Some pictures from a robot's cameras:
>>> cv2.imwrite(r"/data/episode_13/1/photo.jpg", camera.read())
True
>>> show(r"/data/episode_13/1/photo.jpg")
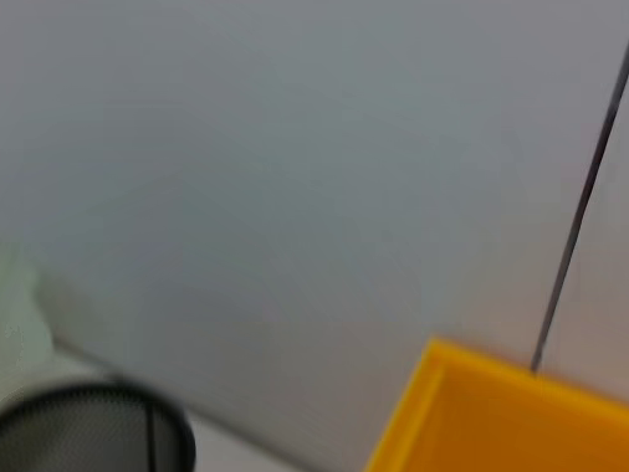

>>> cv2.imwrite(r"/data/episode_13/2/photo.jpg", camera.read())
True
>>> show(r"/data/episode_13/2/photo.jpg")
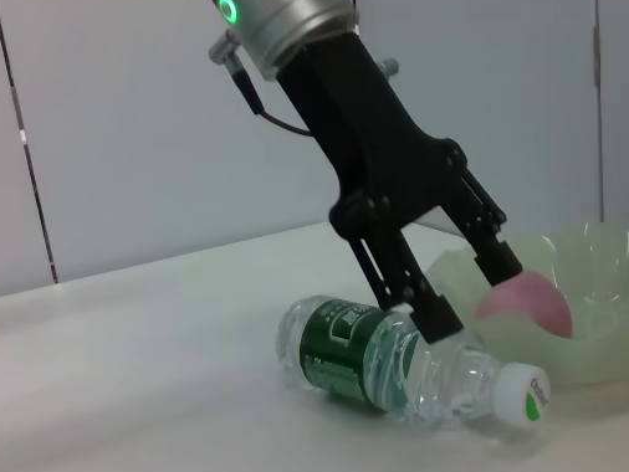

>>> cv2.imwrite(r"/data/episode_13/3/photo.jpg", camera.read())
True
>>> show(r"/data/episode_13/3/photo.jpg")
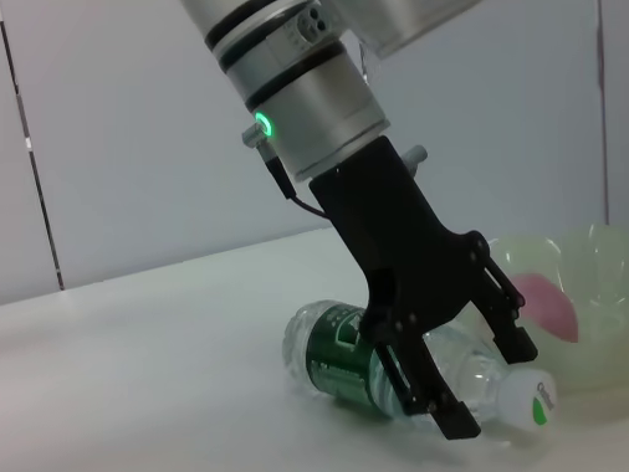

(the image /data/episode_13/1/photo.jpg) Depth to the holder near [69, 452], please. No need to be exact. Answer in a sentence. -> I'd say 30 cm.
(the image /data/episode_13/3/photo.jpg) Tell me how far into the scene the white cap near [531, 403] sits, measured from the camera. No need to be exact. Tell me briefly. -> 39 cm.
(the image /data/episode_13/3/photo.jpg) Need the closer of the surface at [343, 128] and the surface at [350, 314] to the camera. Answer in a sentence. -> It looks like the surface at [343, 128] is nearer.
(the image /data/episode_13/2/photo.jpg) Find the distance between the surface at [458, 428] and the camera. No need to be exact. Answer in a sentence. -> It's roughly 43 cm from the lens.
